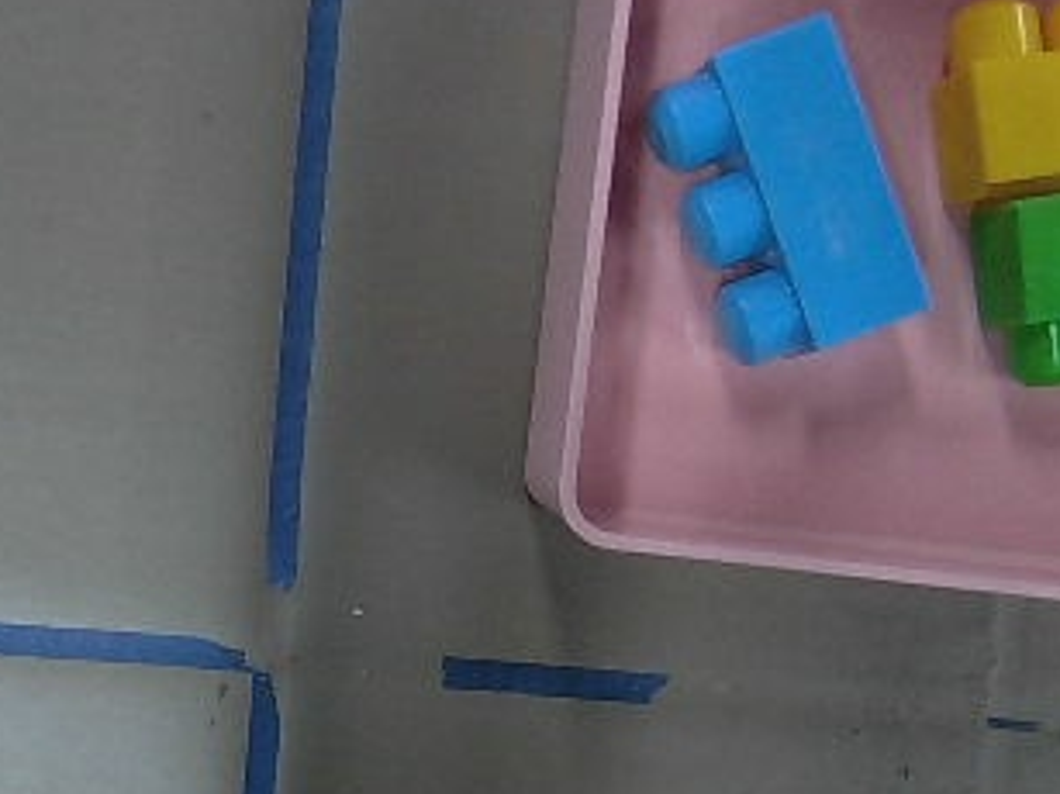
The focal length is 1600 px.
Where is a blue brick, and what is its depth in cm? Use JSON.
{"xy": [802, 201], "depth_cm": 48.5}
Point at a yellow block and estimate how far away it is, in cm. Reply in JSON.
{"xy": [1054, 101], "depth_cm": 48.6}
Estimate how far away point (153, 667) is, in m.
0.512
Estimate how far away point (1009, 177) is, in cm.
48.5
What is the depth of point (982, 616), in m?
0.528
